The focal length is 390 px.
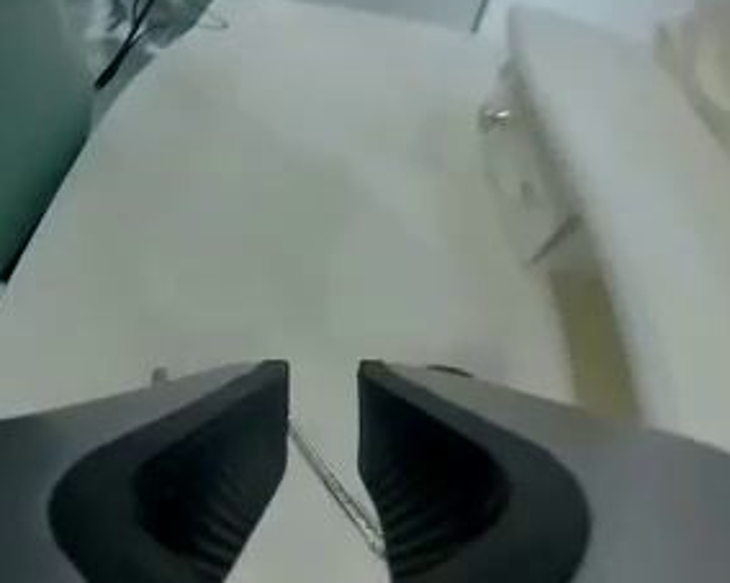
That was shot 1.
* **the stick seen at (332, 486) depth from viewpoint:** 0.18 m
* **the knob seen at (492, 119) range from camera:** 0.26 m
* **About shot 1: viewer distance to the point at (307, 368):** 0.20 m
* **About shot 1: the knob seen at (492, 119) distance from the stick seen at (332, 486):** 0.25 m
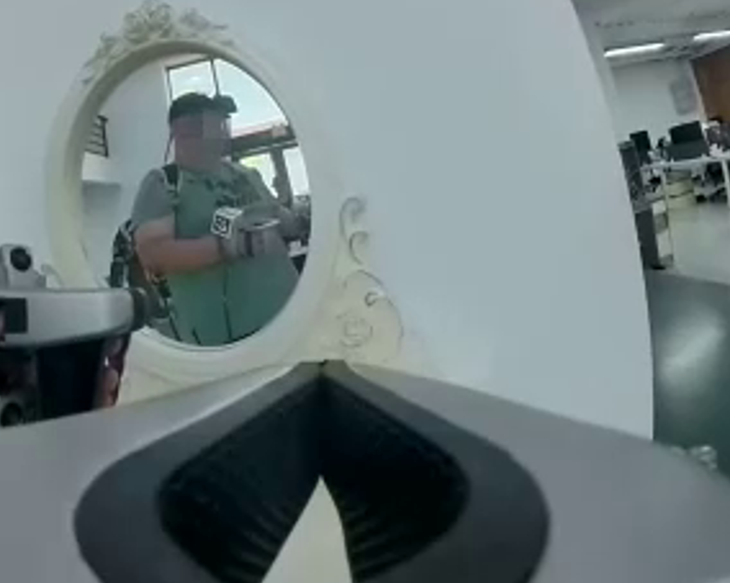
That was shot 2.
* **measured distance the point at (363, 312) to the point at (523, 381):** 0.35 m
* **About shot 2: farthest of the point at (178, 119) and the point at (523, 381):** the point at (523, 381)
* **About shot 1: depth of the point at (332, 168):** 0.26 m
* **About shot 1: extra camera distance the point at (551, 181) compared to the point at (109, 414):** 0.14 m
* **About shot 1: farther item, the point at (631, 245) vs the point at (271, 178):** the point at (271, 178)
